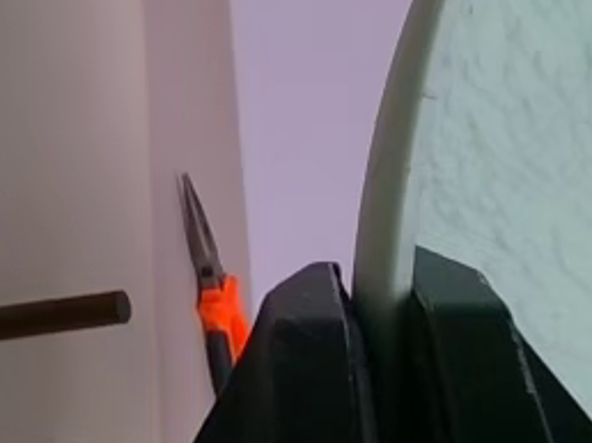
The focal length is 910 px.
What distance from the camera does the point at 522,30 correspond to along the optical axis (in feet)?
0.415

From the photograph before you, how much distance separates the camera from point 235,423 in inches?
2.81

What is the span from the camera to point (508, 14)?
0.125 m

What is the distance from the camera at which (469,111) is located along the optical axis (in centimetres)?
12.0

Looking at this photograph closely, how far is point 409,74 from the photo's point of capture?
9.0cm

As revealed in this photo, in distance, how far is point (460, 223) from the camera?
117 millimetres

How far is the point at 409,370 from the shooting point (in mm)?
78

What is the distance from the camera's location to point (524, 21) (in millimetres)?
127

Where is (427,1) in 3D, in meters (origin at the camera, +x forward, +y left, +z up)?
(0.094, -0.014, 0.023)

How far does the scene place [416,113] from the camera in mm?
88

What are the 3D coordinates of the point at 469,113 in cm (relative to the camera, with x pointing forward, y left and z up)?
(12.0, -2.3, 1.4)
